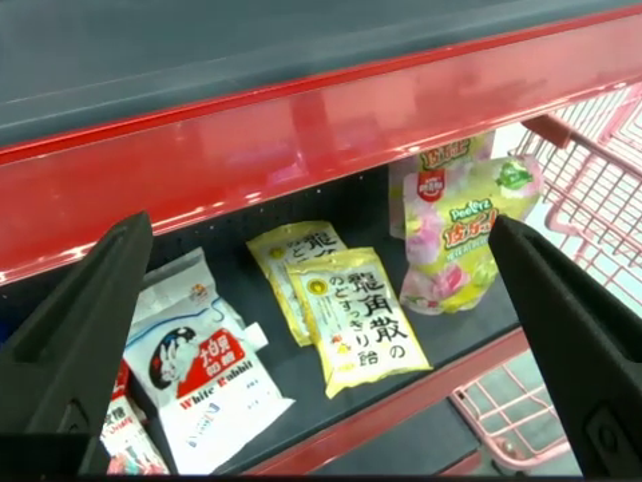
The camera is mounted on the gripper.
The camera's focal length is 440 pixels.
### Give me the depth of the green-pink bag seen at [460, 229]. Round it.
about 52 centimetres

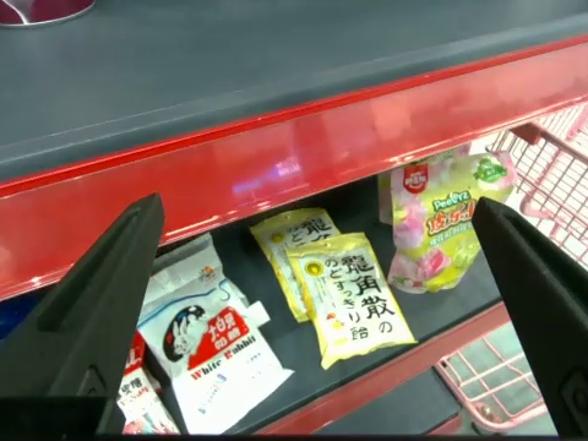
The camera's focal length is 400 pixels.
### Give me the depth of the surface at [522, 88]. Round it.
about 22 centimetres

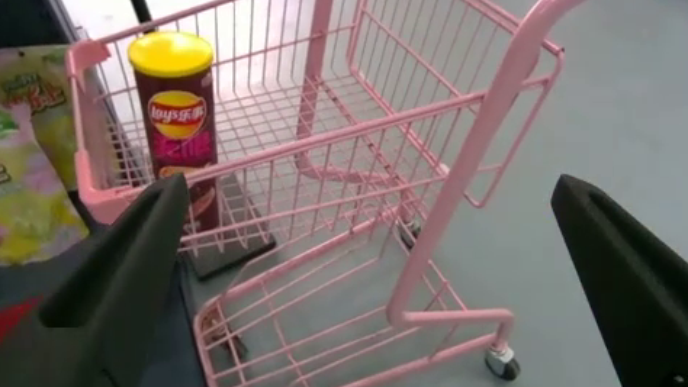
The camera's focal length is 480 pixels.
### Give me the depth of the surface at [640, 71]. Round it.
about 184 centimetres

